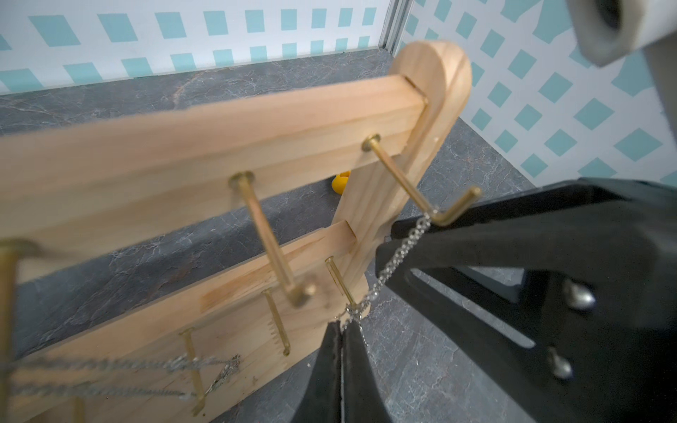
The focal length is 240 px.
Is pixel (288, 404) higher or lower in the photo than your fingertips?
Lower.
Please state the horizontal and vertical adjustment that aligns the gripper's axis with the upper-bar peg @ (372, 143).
0.9 centimeters right / 7.1 centimeters up.
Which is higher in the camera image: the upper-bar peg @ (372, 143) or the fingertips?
The upper-bar peg @ (372, 143).
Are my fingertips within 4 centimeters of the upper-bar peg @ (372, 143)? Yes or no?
No.
